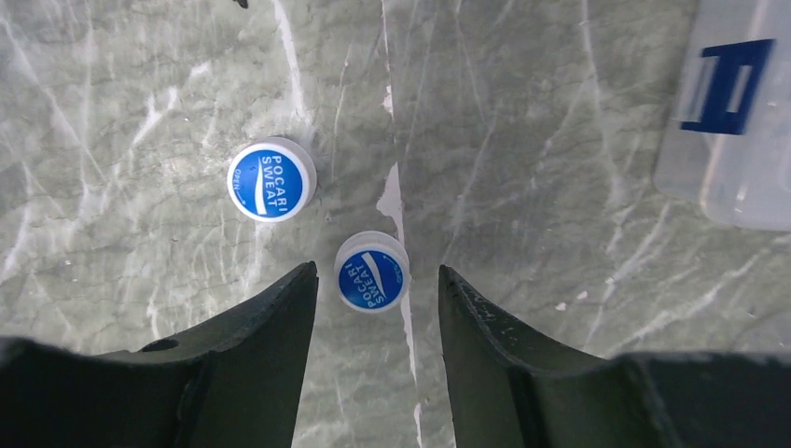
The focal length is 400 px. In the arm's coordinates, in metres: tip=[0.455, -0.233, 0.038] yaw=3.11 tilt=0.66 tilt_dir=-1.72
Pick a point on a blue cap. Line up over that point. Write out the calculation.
Blue cap: at (371, 273)
Spot straight below the gripper: (377, 269)
Error right in the picture ≈ -0.002 m
Error up in the picture ≈ -0.001 m
Picture right, in the arm's axes = (cos(yaw), sin(yaw)) = (cos(3.11), sin(3.11)) = (-1.000, 0.032)
Picture up, in the arm's axes = (-sin(yaw), cos(yaw)) = (-0.032, -1.000)
Move = error right * picture right + error up * picture up = -0.002 * (-1.000, 0.032) + (-0.001) * (-0.032, -1.000) = (0.002, 0.001) m
Target = tip + move = (0.455, -0.233) + (0.002, 0.001) = (0.457, -0.232) m
Distance to move = sqrt(0.002^2 + 0.001^2) = 0.002 m
Lined up already (within 0.02 m)? 0.002 < 0.02, so yes
